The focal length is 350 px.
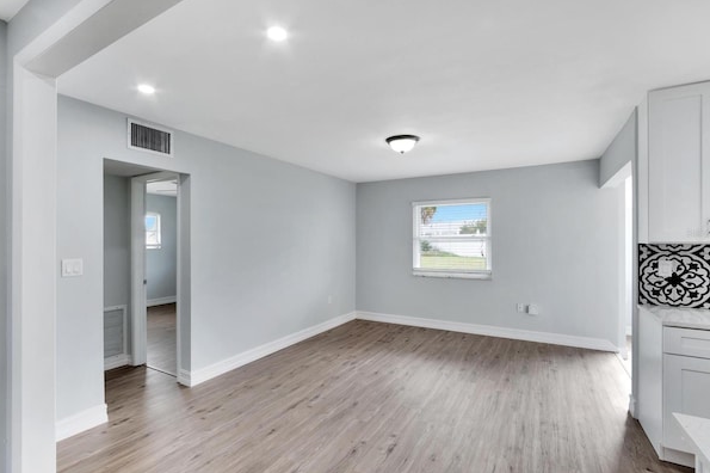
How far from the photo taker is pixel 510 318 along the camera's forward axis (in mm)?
5201

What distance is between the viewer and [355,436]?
2.63 metres

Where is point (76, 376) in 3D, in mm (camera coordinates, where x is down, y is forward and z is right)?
(1085, 2648, -2156)

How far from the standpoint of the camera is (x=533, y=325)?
16.6ft

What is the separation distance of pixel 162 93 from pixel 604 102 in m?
3.39

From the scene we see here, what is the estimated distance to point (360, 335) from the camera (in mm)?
5379

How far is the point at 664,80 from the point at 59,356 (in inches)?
188

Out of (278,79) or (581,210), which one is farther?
(581,210)

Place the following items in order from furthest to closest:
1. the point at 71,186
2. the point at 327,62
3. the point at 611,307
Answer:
1. the point at 611,307
2. the point at 71,186
3. the point at 327,62

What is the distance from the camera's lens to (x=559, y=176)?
491 cm

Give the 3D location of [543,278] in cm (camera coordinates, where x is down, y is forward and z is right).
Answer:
(60, 502, 269)

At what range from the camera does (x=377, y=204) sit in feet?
20.7

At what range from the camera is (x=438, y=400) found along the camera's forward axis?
3.24 metres

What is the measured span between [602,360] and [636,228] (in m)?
2.25

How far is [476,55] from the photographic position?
6.74 ft

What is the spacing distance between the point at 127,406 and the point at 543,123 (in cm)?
455

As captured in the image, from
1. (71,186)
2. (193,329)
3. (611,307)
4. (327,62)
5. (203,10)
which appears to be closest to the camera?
(203,10)

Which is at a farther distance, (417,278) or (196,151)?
(417,278)

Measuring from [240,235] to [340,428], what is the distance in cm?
236

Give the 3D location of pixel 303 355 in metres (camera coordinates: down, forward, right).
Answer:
(1.50, 4.40, -0.66)

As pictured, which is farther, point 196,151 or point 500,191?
point 500,191

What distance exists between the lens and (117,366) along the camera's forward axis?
400cm

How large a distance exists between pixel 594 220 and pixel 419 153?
2.57m
